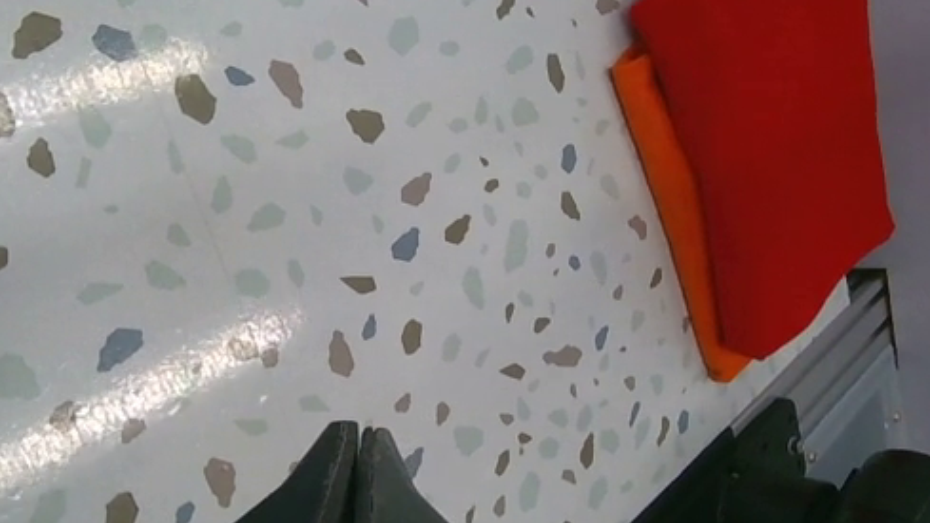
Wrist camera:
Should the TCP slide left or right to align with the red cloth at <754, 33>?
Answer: Right.
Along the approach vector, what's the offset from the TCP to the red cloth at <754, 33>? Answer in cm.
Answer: 31.7 cm.
